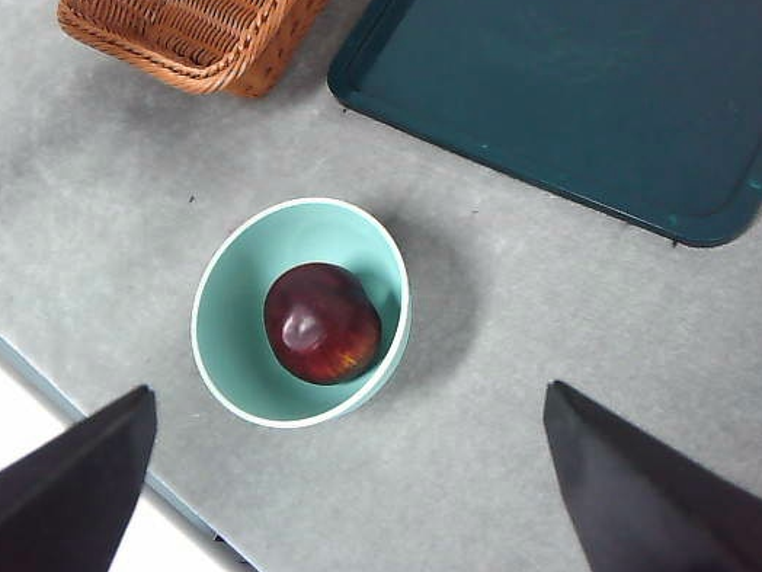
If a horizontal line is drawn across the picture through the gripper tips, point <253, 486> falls below it.
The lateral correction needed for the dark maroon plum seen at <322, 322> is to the left.
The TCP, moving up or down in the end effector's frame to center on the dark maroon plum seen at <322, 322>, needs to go 8 cm down.
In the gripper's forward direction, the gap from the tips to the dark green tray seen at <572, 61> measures 29 cm.
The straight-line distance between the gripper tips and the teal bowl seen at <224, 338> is 24 cm.
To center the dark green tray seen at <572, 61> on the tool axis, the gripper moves 13 cm right and 3 cm up.
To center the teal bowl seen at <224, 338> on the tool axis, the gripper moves 7 cm left and 10 cm down.
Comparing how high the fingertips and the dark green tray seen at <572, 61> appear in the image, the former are lower.
